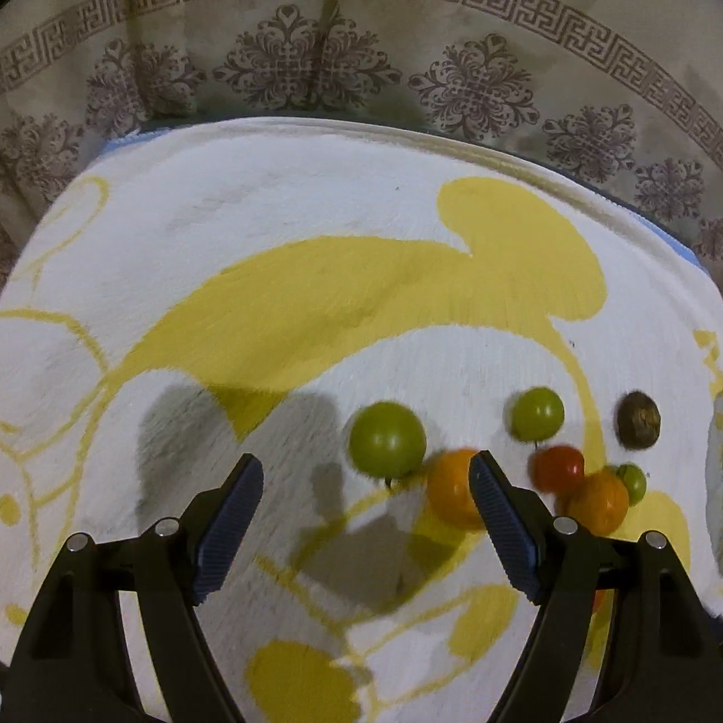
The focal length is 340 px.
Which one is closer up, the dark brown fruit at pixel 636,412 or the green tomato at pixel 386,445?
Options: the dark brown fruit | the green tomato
the green tomato
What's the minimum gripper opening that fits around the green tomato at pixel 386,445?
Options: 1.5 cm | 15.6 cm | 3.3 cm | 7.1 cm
3.3 cm
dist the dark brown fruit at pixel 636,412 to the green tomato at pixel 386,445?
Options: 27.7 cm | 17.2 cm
17.2 cm
